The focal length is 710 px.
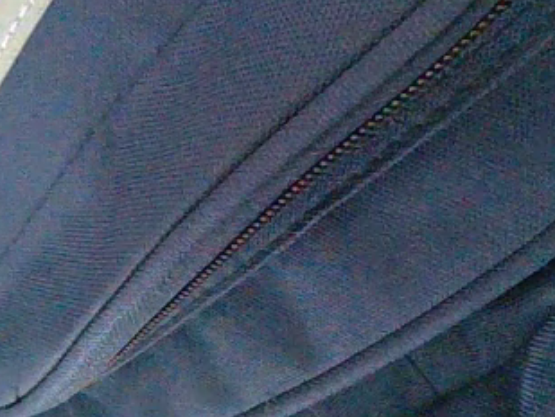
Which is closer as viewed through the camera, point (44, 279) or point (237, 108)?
point (237, 108)

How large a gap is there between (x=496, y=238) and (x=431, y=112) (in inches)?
1.07

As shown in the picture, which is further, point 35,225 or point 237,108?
point 35,225

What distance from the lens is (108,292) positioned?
145 mm

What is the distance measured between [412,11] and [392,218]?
0.140ft

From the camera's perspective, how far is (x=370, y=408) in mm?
162

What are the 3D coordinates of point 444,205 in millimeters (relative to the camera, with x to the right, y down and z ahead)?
(31, -1, 129)

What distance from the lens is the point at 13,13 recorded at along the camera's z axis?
14.3cm

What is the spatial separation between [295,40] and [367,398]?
3.44 inches

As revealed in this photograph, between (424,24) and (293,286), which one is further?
(293,286)

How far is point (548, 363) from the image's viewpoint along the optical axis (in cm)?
13.0

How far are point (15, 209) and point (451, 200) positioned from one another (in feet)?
0.303

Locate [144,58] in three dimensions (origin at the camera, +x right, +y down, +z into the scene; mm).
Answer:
(-24, -27, 126)

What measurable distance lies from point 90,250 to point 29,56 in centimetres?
4.1

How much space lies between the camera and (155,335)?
155mm

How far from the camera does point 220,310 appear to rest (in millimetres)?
154

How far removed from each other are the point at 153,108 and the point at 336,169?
3.5 centimetres

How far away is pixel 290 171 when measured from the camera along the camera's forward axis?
4.76 inches

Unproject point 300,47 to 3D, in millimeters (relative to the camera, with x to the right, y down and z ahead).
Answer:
(4, -26, 112)

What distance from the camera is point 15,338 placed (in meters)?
0.166

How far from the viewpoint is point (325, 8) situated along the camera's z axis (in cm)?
10.8

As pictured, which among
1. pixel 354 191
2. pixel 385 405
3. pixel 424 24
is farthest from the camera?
pixel 385 405

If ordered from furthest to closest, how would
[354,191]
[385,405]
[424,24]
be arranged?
[385,405], [354,191], [424,24]
